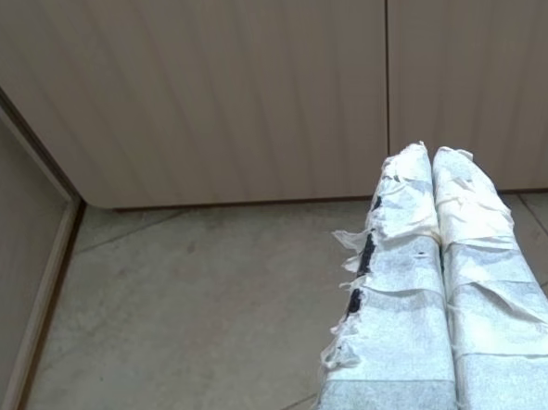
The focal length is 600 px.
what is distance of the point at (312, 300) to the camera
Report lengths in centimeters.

81.7 cm.

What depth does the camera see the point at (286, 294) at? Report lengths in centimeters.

82.9 cm.

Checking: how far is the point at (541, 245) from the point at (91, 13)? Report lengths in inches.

24.7 in.

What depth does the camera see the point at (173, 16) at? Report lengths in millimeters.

606 mm.

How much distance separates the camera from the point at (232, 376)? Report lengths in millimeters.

776 mm.

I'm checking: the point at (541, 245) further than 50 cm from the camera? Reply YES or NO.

YES.

